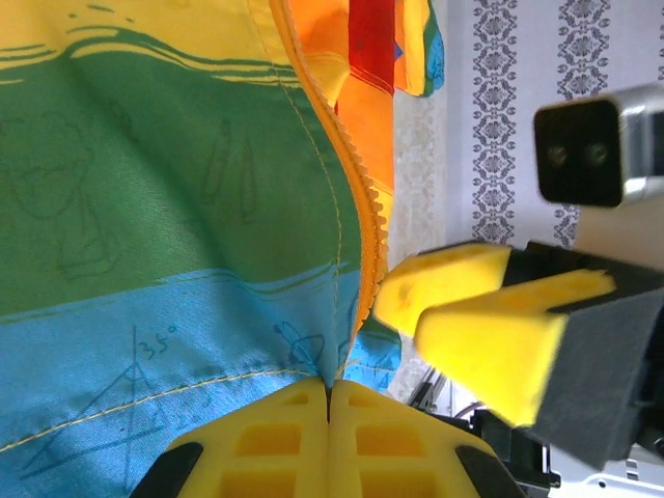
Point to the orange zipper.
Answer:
[365,208]

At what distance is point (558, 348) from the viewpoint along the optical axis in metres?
0.111

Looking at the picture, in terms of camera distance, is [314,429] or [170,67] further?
[170,67]

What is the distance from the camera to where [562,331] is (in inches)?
4.32

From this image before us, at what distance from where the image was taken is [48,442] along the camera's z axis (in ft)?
0.347

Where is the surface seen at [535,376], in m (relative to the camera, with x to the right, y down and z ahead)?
(0.059, 0.034, 0.112)

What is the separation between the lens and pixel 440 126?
637 millimetres

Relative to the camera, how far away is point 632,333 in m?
0.121

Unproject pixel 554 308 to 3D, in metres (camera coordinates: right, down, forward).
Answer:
(0.065, 0.016, 0.114)

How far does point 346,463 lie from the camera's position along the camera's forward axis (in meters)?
0.060

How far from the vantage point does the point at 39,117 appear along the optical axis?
0.105 meters

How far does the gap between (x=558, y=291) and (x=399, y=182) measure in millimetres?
323

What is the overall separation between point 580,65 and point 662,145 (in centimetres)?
64.6

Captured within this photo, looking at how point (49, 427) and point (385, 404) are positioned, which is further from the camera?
point (49, 427)

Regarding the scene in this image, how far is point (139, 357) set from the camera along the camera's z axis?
117 mm

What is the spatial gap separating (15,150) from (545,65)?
0.778 m

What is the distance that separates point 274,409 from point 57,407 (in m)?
0.069

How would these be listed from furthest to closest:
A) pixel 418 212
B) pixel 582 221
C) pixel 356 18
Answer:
pixel 418 212 → pixel 356 18 → pixel 582 221
